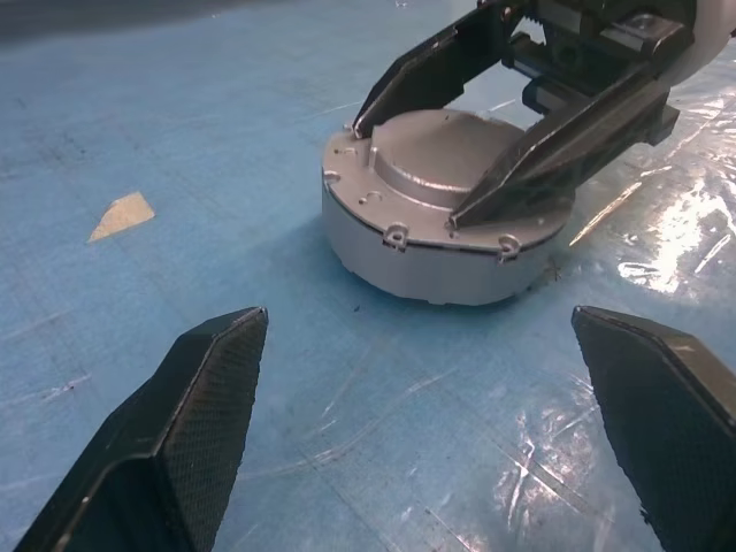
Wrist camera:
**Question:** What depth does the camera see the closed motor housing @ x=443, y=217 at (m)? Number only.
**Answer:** 0.144

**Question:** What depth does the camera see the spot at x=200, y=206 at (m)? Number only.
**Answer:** 0.213

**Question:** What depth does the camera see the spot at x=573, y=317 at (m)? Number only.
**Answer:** 0.099

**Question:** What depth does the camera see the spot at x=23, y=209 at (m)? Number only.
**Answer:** 0.208

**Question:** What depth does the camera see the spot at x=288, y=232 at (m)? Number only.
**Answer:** 0.199

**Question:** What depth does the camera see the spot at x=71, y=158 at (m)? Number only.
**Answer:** 0.243

